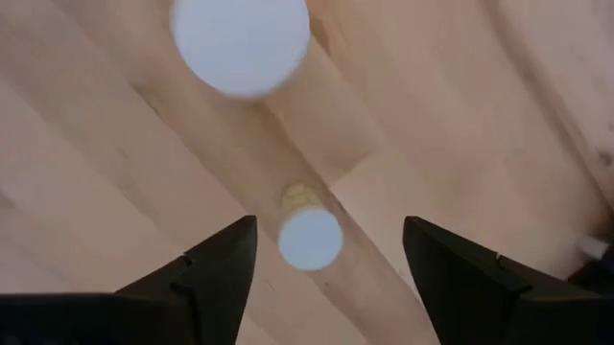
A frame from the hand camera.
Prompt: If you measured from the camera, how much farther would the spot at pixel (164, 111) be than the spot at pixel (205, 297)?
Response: 0.099 m.

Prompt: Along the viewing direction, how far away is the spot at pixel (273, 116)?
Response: 0.167 m.

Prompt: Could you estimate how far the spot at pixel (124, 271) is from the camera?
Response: 0.178 m.

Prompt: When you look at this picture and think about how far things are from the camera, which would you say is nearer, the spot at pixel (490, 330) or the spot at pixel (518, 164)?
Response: The spot at pixel (490, 330).

